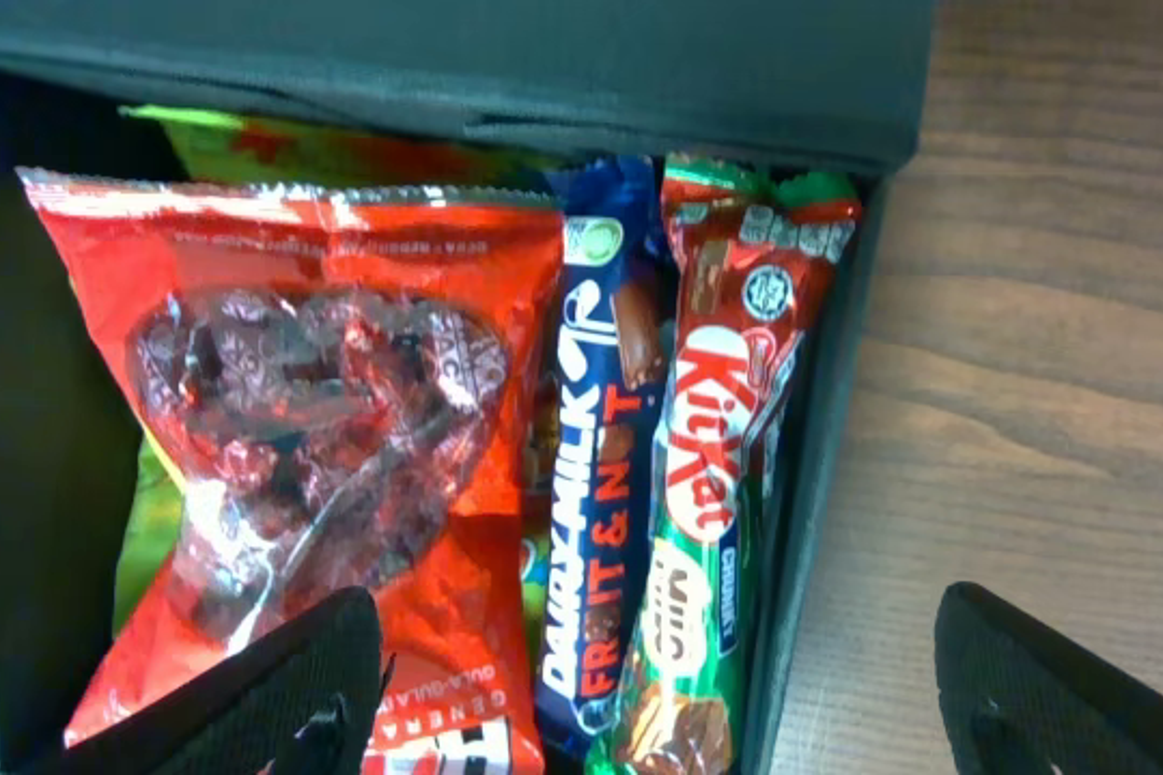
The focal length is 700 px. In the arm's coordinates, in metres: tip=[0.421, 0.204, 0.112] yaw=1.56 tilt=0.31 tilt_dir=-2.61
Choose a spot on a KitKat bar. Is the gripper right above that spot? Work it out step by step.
KitKat bar: pixel (720, 433)
Spot straight below the gripper: (681, 536)
Gap right in the picture ≈ 0.006 m
Gap up in the picture ≈ 0.020 m
Picture right, in the arm's axes = (cos(yaw), sin(yaw)) = (cos(1.56), sin(1.56)) = (0.011, 1.000)
Picture up, in the arm's axes = (-sin(yaw), cos(yaw)) = (-1.000, 0.011)
Move = gap right · picture right + gap up · picture up = 0.006 · (0.011, 1.000) + 0.020 · (-1.000, 0.011) = (-0.020, 0.006) m
Target = tip + move = (0.421, 0.204) + (-0.020, 0.006) = (0.401, 0.210) m
Length of the move = √((-0.020)² + 0.006²) = 0.021 m
Lined up (within 0.02 m)? 0.021 ≥ 0.02, so no
